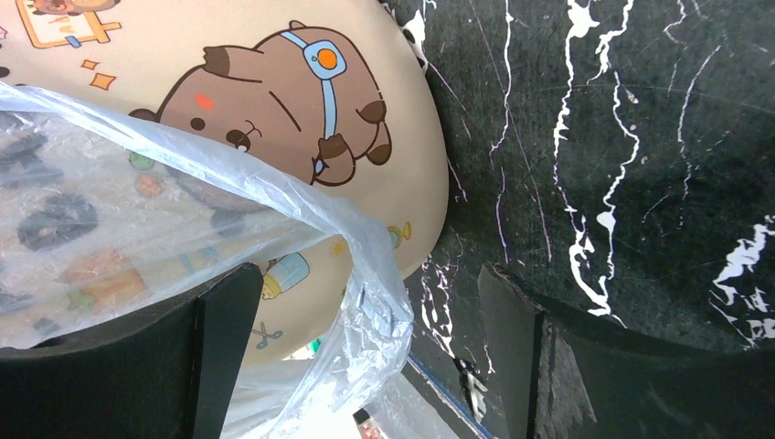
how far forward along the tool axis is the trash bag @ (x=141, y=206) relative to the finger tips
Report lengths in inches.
Approx. 0.2 inches.
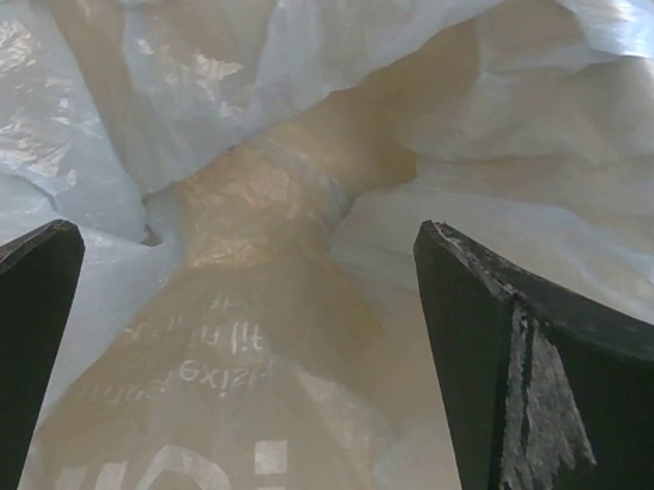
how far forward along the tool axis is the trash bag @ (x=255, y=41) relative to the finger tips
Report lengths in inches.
Approx. 1.9 inches.
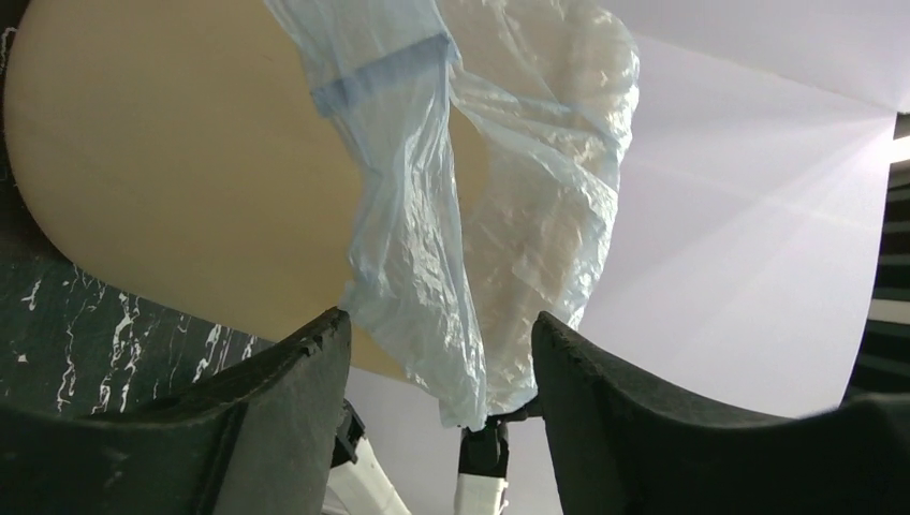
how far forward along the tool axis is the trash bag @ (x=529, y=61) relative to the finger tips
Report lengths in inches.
Approx. 4.0 inches.
